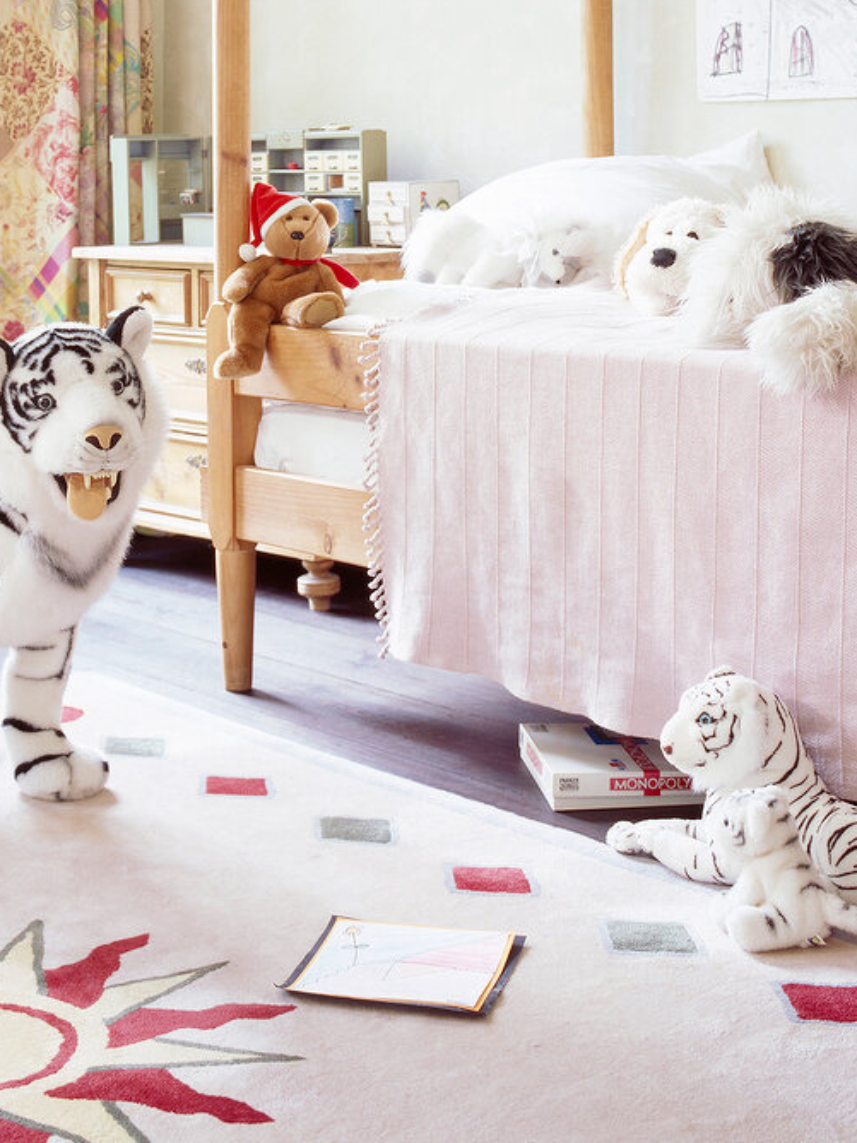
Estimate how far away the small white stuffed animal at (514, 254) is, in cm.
304.1
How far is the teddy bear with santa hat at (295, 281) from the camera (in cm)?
275.2
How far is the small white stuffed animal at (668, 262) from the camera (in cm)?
240.6
